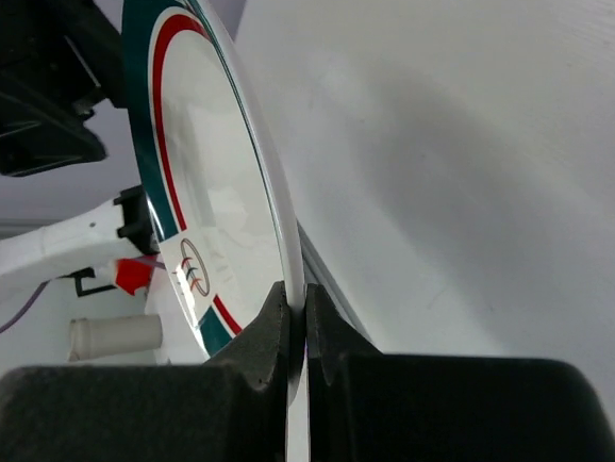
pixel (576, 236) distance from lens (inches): 10
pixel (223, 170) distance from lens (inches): 8
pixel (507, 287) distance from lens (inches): 11
